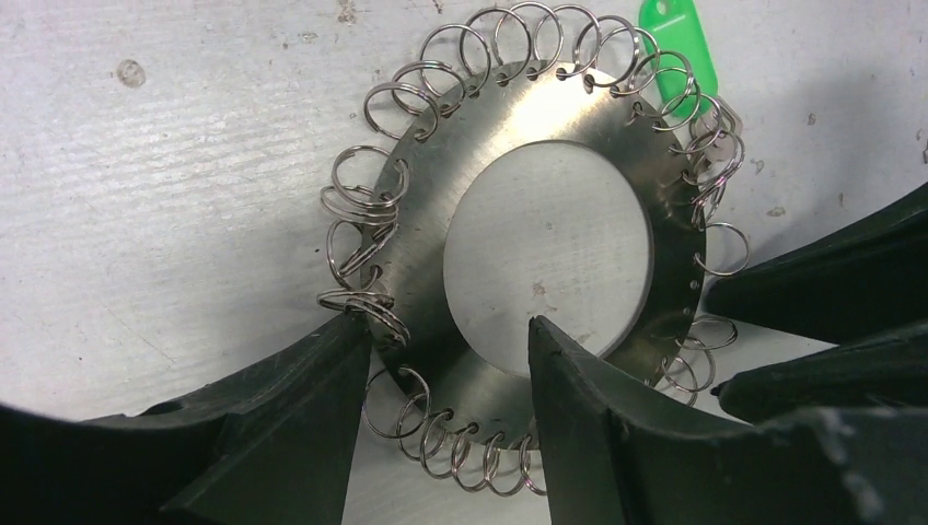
Along the approach vector, what's the offset from the TCP to the green tag (centimeters)? Tell me briefly. -> Close to 10 cm.
Sideways adjustment for the green tag (centimeters)? Tell me briefly. -> Maybe 9 cm to the right.
